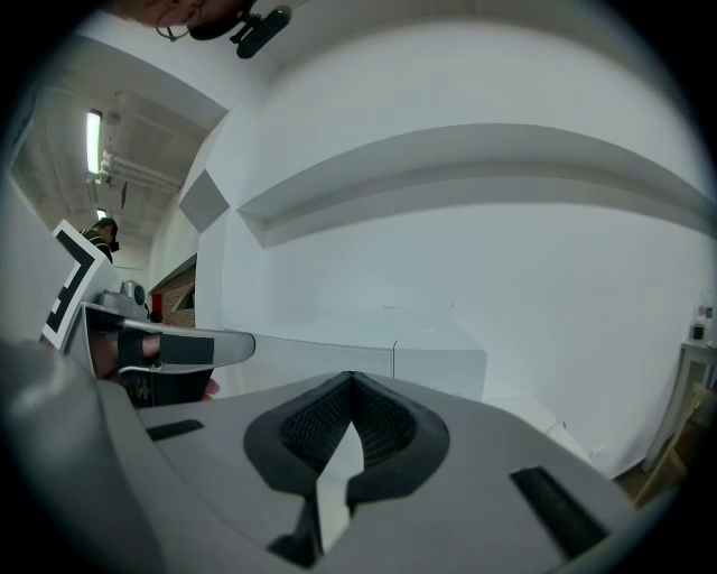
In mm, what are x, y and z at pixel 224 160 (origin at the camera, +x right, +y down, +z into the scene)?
(-593, -564, 528)

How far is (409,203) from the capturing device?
1.618 feet

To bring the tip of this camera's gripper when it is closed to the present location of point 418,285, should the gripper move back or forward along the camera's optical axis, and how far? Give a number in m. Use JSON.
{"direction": "forward", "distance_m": 0.362}

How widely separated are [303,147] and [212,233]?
58.3 cm

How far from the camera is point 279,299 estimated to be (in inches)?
26.22

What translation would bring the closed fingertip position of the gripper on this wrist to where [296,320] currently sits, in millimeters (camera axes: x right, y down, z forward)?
(-229, 72, 515)

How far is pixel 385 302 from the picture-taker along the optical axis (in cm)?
50.0

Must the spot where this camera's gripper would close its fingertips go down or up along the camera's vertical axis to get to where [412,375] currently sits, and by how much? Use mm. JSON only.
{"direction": "down", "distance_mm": 36}

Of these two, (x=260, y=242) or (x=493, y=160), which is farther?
(x=260, y=242)

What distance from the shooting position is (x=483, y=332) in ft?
1.28

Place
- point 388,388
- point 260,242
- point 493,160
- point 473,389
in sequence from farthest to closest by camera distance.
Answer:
point 260,242
point 493,160
point 473,389
point 388,388

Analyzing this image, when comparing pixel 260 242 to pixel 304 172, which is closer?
pixel 304 172

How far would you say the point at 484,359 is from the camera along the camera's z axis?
131 mm

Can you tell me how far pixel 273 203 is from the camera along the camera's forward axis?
0.62m

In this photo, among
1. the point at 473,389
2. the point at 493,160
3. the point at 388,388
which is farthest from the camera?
the point at 493,160

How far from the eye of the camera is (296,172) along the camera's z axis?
0.47 metres

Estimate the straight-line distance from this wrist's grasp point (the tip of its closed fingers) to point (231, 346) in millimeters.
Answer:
95

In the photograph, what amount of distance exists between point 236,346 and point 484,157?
728mm

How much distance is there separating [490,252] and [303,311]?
641 mm

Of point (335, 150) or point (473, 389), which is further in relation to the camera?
point (335, 150)

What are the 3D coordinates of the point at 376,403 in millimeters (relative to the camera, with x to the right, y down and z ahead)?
(10, 60, 78)

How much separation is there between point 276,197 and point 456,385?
75.7 cm

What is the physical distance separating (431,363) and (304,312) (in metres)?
0.54

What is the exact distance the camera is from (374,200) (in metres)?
0.54

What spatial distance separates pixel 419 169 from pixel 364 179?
7.51 inches

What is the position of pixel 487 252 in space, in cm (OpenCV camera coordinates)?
(36.3, -9.7, 40.0)

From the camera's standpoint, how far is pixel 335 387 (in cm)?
8.7
